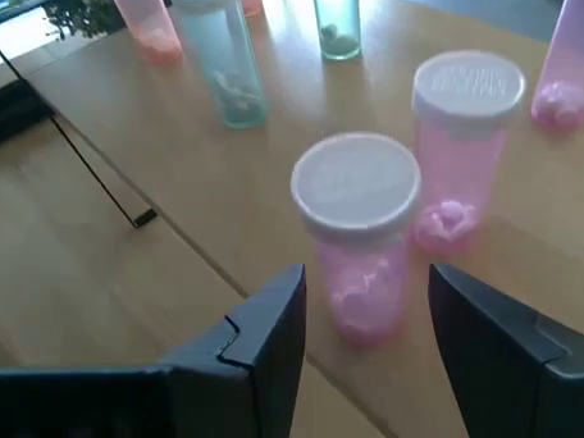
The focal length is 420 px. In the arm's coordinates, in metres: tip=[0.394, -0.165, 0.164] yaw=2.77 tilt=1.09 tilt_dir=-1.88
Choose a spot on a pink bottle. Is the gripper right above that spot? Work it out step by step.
Pink bottle: pixel (356, 233)
Going straight down, the gripper lands at: (375, 277)
Error right in the picture ≈ -0.003 m
Error up in the picture ≈ -0.011 m, ignoring height (the point only appears above the landing spot because of the viewpoint)
Picture right, in the arm's axes = (cos(yaw), sin(yaw)) = (cos(2.77), sin(2.77)) = (-0.932, 0.363)
Picture up, in the arm's axes = (-sin(yaw), cos(yaw)) = (-0.363, -0.932)
Move = error right * picture right + error up * picture up = -0.003 * (-0.932, 0.363) + (-0.011) * (-0.363, -0.932) = (0.007, 0.009) m
New position = tip + move = (0.394, -0.165) + (0.007, 0.009) = (0.401, -0.156) m
Length of the move = sqrt(0.007^2 + 0.009^2) = 0.011 m
Lined up (within 0.02 m)? 0.011 < 0.02, so yes
